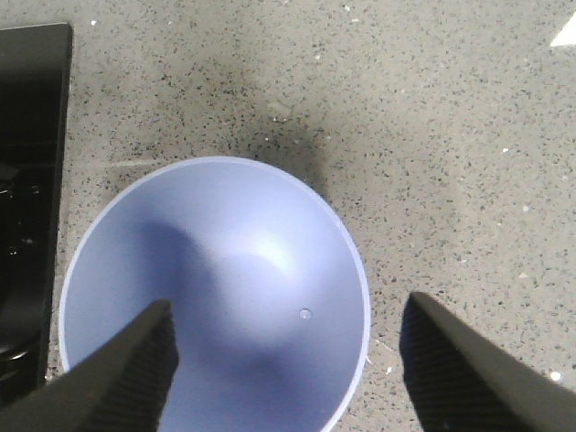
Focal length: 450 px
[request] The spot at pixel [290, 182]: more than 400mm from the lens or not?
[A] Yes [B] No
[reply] B
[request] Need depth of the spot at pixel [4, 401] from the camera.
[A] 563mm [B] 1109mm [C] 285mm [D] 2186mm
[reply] C
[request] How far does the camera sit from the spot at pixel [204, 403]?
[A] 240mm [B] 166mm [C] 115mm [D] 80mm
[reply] A
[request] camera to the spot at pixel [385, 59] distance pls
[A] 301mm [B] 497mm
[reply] A
